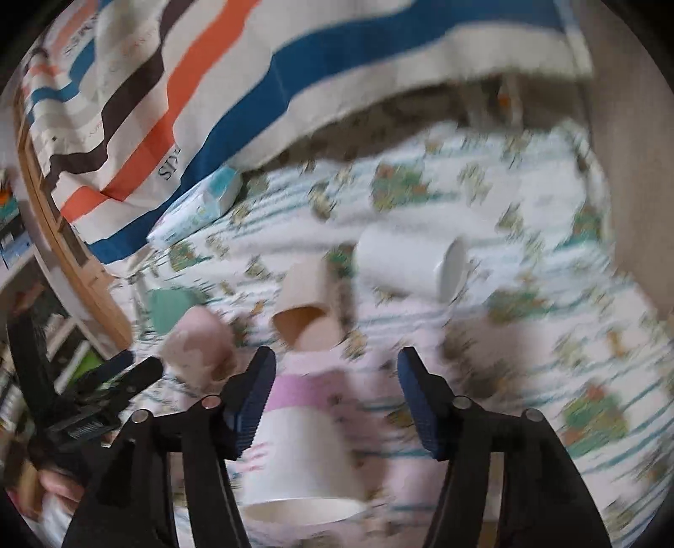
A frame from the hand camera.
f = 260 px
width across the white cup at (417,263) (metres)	0.069
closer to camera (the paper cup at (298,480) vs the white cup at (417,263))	paper cup
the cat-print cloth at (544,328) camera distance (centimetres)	19.2
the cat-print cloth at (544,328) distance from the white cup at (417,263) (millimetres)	150
